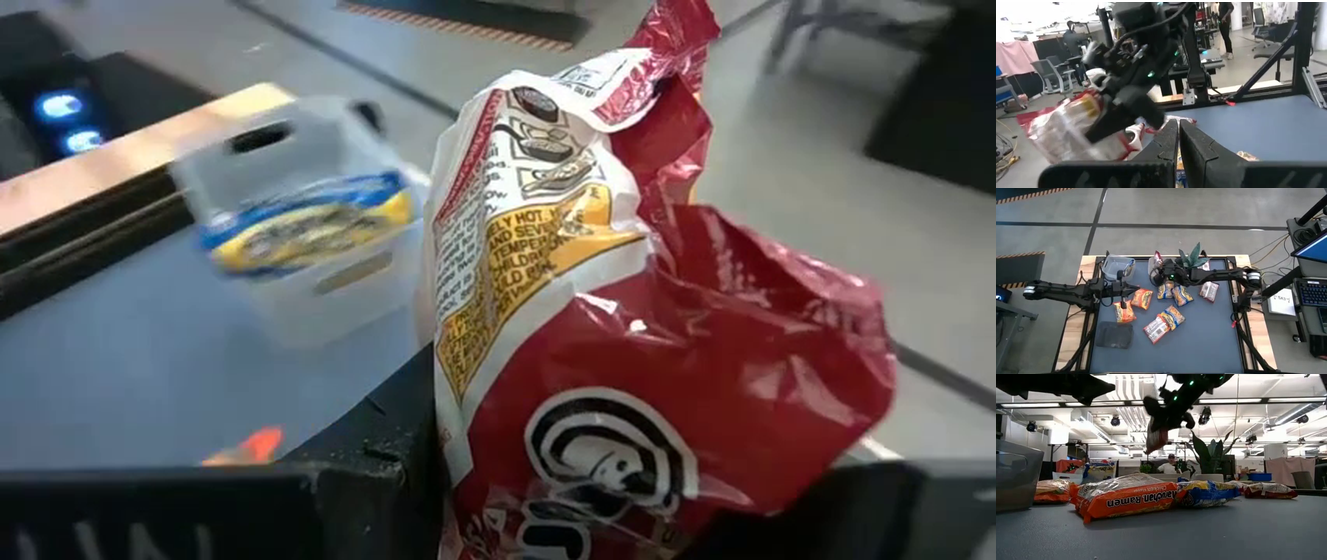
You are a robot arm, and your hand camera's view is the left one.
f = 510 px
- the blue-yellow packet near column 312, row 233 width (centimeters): 4
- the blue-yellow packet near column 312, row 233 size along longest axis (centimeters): 11
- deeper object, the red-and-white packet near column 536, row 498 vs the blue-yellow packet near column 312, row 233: blue-yellow packet
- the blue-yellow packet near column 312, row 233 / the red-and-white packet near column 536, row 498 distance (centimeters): 26
